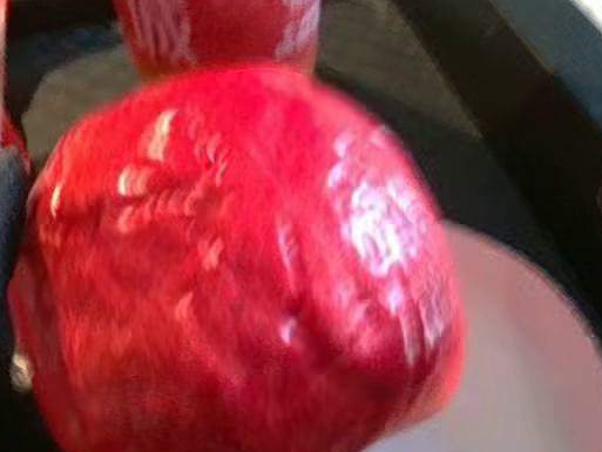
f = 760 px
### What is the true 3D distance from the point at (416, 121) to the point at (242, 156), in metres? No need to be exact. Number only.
0.15

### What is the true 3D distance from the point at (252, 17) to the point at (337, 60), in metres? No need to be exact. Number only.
0.08

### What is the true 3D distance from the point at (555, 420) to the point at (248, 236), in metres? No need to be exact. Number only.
0.09

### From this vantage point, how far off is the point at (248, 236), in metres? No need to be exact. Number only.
0.11

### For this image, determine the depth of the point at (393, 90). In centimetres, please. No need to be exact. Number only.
27

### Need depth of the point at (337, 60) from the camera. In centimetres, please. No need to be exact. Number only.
28

